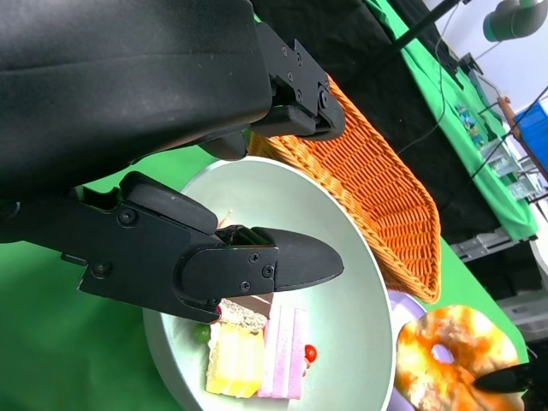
<question>How far from the camera would you say the spot at (380, 220) is? Report lengths in cm. No need to be exact. Leave out the unit.</question>
<answer>50</answer>
<question>What's the range from the camera to the spot at (424, 351)? Report lengths in cm. No need to be exact. Leave out the unit.</question>
<answer>36</answer>
<question>Which one is less deep in the scene, the spot at (385, 138) or the spot at (379, 263)?</question>
<answer>spot at (379, 263)</answer>
<question>More than 50 centimetres between the camera and the spot at (406, 87)?</question>
<answer>yep</answer>
<question>How far off is the spot at (406, 87) from the spot at (505, 242)? Report lengths in cm. No need to be exact. Leave out the unit.</question>
<answer>55</answer>
